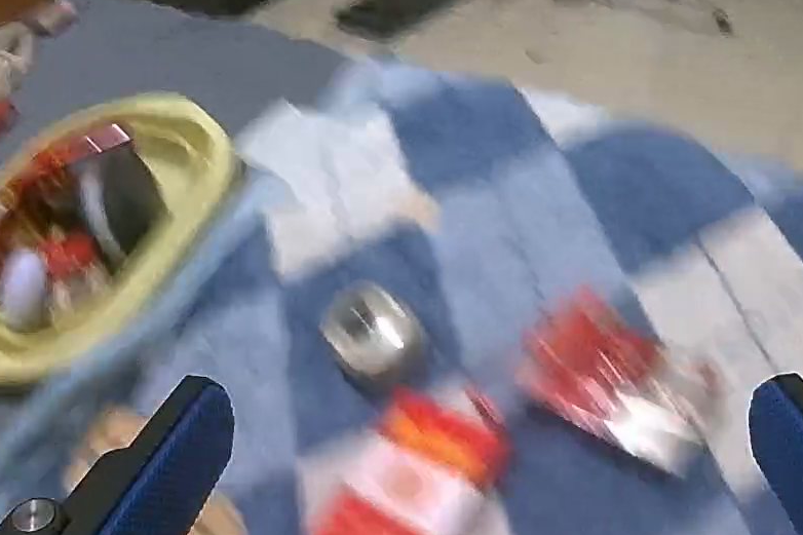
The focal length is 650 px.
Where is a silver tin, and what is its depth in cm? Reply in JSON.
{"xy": [372, 326], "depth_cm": 34.4}
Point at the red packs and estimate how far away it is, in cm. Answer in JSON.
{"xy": [416, 498], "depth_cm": 27.3}
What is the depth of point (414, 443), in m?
0.29
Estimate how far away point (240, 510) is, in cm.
29.2
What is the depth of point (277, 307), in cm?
39.3
